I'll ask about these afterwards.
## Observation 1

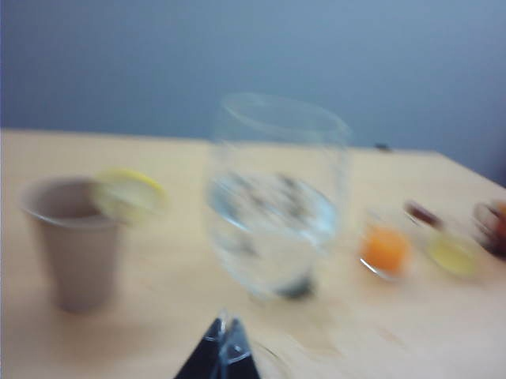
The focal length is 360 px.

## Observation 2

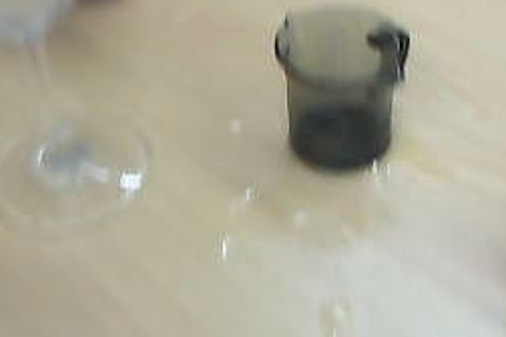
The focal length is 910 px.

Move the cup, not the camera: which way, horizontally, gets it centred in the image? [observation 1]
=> Right
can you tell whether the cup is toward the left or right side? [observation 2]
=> Right
